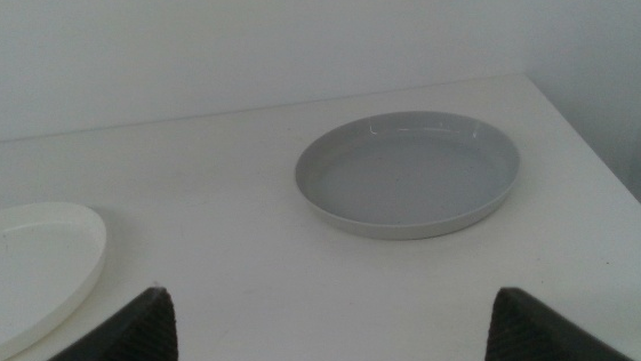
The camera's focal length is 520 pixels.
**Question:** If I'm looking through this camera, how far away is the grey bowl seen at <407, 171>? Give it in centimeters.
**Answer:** It's roughly 45.5 centimeters from the lens.

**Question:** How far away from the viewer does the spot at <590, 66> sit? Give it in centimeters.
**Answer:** Looks like 60.5 centimeters.

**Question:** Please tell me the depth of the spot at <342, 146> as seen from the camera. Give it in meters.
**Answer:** That's 0.497 meters.

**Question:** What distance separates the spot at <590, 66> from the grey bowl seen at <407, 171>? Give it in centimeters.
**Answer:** Straight line: 30.1 centimeters.

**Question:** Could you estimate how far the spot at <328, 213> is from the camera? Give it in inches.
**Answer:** About 15.3 inches.

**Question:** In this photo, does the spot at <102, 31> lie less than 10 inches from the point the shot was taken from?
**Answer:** No

